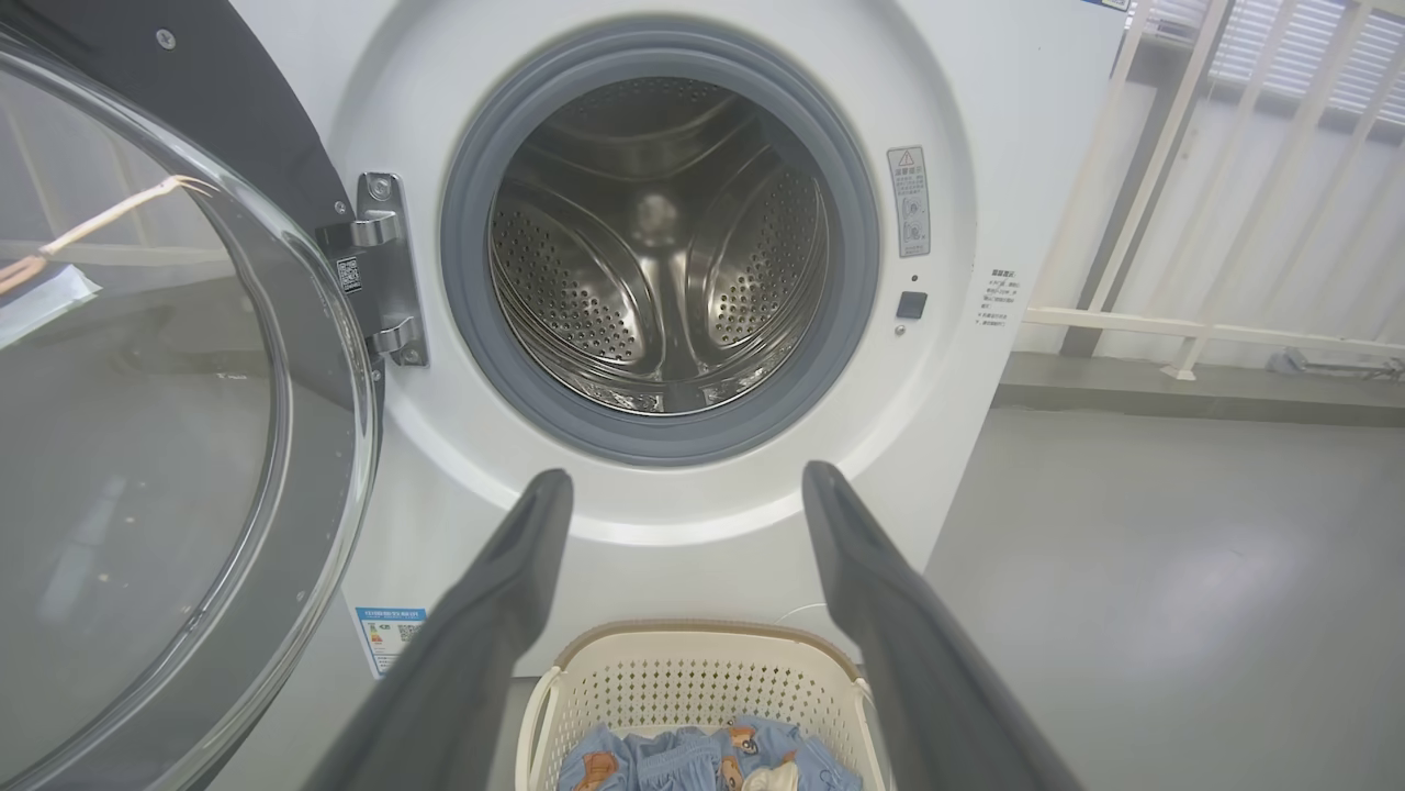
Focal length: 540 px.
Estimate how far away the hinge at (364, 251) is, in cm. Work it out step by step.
Real span ≈ 10.9 cm
Opposite edges: (356, 195), (381, 354)
Span in the image = √((381 - 356)² + (354 - 195)²) = 161 px
Depth = focal length · real span / span in the image = 540 · 10.9 / 161 = 36.6 cm
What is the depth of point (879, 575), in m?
0.08
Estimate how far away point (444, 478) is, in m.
0.46
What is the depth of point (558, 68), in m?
0.34
